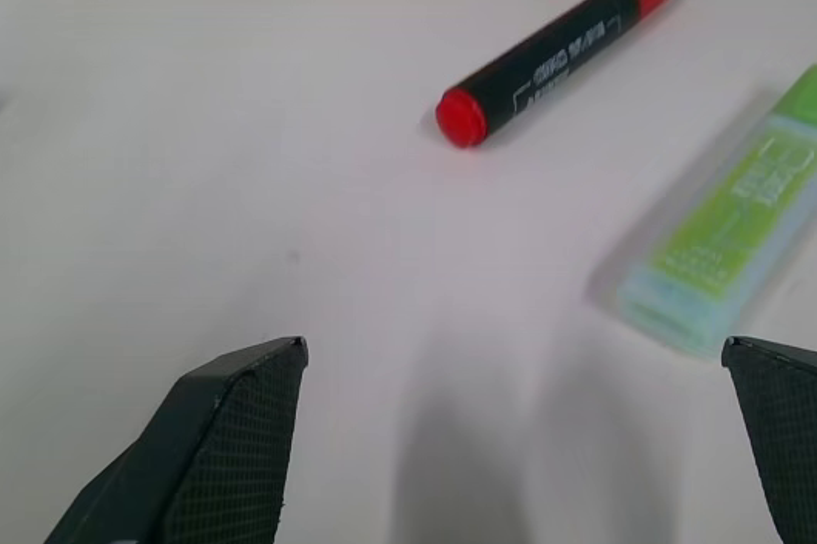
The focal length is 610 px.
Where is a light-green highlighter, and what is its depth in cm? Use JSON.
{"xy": [686, 293], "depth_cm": 14.1}
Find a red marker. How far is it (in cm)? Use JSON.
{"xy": [511, 82], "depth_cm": 19.1}
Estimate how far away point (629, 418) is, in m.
0.134
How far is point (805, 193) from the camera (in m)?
0.157
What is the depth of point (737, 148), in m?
0.171
